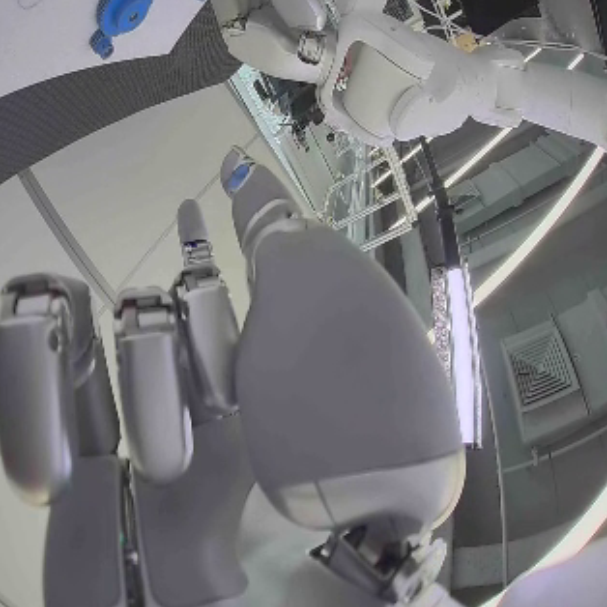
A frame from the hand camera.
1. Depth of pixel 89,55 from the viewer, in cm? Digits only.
16.1
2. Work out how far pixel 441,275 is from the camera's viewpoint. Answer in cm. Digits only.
66.6
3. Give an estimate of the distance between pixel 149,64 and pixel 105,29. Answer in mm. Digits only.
176
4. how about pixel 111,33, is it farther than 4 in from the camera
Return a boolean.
True
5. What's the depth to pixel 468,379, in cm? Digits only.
56.0
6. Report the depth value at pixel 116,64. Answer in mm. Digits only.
216
